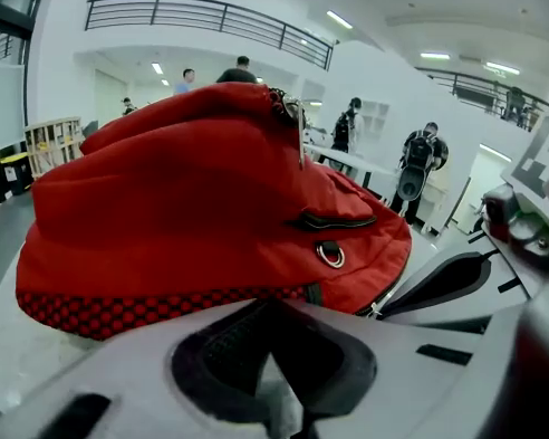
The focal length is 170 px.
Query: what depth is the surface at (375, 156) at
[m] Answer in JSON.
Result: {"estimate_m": 2.913}
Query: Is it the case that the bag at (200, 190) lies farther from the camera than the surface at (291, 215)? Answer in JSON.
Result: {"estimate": false}
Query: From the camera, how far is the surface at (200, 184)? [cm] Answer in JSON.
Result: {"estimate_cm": 6.5}
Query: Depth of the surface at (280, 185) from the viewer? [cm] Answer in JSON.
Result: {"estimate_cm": 8.8}
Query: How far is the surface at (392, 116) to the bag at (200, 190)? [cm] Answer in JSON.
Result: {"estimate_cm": 380.4}
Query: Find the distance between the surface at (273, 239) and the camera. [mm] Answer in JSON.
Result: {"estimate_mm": 108}
